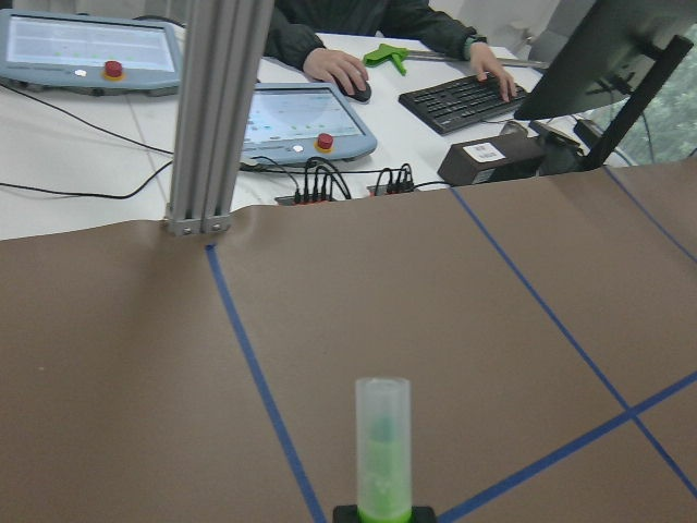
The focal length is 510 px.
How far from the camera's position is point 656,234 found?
3.416ft

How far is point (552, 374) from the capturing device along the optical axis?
0.65 m

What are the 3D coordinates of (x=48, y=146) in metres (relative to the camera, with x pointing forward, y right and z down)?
(0.773, -0.460, -0.180)

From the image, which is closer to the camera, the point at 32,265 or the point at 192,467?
the point at 192,467

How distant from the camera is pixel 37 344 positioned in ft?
1.42

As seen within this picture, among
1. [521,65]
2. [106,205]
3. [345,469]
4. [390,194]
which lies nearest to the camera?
[345,469]

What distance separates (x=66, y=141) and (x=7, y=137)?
0.08m

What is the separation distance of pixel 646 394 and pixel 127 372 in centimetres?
64.6

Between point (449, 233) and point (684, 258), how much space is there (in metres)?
0.55

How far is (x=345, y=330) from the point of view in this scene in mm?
574

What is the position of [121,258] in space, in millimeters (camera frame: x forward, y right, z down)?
(532, -239, -5)

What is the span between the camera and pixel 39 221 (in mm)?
656

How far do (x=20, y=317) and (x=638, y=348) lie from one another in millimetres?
791

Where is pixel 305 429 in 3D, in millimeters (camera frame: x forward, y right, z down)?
(466, -40, 153)

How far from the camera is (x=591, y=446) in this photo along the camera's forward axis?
1.901 feet

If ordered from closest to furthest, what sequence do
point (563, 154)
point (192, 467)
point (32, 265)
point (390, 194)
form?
point (192, 467), point (32, 265), point (390, 194), point (563, 154)

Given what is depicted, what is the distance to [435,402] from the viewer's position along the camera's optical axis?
1.785ft

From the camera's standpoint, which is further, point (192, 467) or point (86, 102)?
point (86, 102)

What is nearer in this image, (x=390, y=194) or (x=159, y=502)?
(x=159, y=502)

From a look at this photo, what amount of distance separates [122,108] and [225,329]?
556mm

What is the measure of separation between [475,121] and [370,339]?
733 millimetres

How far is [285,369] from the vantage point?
50.6cm

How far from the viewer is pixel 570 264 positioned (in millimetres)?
857
